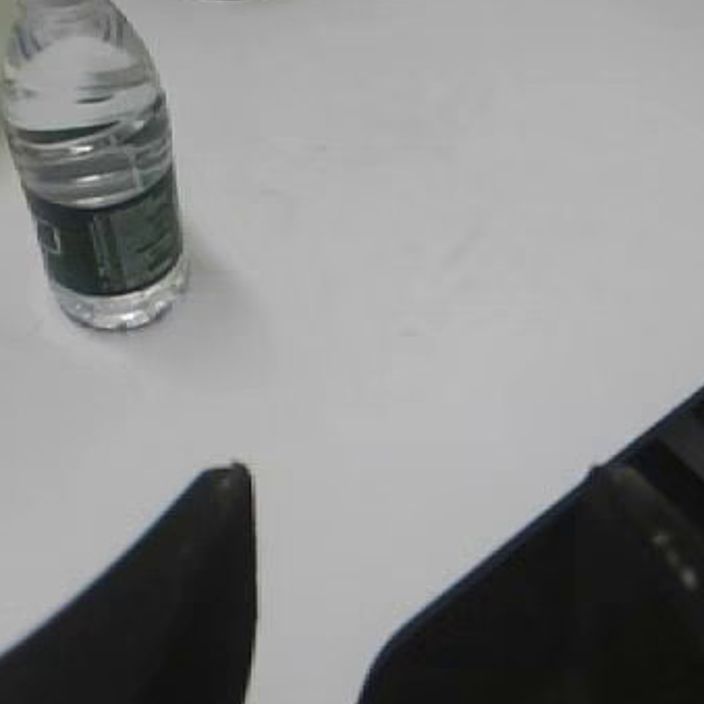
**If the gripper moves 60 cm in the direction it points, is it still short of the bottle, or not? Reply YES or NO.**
NO

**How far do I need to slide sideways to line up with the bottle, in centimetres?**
11.1 cm to the left

